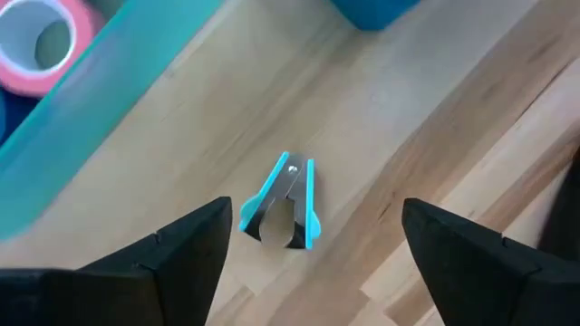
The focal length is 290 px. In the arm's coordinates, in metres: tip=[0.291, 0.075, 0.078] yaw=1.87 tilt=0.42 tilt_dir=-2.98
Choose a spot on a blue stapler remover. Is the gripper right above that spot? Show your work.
Blue stapler remover: at (293, 177)
Going straight down, the gripper lands at: (304, 205)
Error right in the picture ~ -0.005 m
Error up in the picture ~ 0.016 m
Picture right, in the arm's axes = (cos(yaw), sin(yaw)) = (cos(1.87), sin(1.87)) = (-0.295, 0.956)
Picture up, in the arm's axes = (-sin(yaw), cos(yaw)) = (-0.956, -0.295)
Move = error right * picture right + error up * picture up = -0.005 * (-0.295, 0.956) + 0.016 * (-0.956, -0.295) = (-0.014, -0.009) m
Target = tip + move = (0.291, 0.075) + (-0.014, -0.009) = (0.277, 0.066) m
Distance to move = sqrt((-0.014)**2 + (-0.009)**2) = 0.017 m
Lined up (within 0.02 m)? 0.017 < 0.02, so yes
